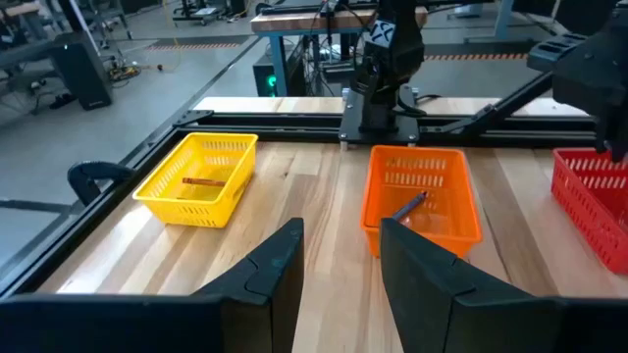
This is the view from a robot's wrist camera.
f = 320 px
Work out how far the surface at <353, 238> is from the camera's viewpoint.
14.7 inches
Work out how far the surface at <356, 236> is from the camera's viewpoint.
14.8 inches
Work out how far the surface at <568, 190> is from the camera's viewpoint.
14.1 inches
